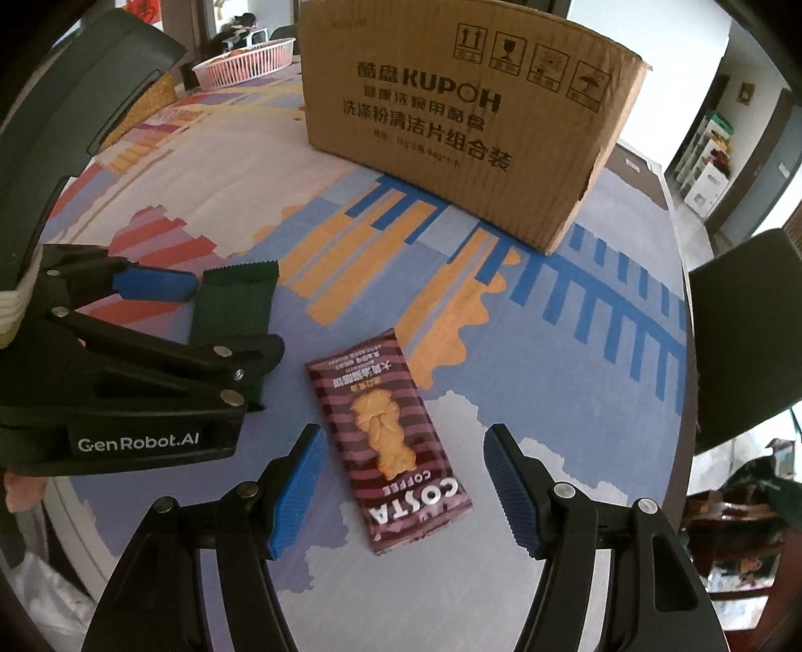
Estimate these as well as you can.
(1) Can you estimate how wide the maroon Costa Coffee biscuit packet at [407, 492] actually is?
Solution: 0.041 meters
